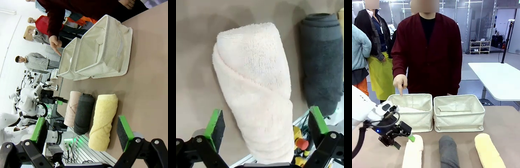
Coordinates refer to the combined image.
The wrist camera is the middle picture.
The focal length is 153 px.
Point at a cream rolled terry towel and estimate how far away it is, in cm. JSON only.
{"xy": [256, 96], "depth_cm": 15.6}
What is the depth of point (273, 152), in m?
0.188
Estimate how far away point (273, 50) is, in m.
0.150
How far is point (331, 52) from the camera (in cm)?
23.2
